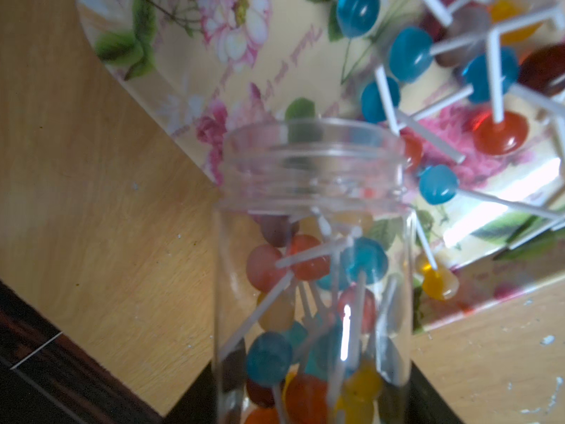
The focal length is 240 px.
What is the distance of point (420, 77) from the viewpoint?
8.0 cm

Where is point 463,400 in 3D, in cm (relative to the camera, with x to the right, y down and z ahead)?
(11.8, 11.5, 14.1)

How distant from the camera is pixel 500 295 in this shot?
9.2cm

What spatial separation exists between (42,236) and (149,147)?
7.16 inches

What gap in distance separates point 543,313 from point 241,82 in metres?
0.174

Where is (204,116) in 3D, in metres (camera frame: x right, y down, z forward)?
(-0.037, -0.044, 0.122)

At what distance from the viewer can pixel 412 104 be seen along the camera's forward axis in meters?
0.085

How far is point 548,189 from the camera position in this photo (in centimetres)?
7.9

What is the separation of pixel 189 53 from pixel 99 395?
0.501 meters

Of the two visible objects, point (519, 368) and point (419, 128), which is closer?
point (419, 128)

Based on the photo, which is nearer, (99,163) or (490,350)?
(490,350)

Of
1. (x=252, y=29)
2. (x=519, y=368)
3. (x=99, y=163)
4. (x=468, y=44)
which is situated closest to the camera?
(x=468, y=44)

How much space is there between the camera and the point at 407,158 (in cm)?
9.1

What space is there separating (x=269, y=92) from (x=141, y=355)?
0.312 metres

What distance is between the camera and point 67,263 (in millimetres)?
251

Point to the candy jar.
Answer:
(311, 257)

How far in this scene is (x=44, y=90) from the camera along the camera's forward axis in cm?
16.1

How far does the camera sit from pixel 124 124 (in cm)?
14.8
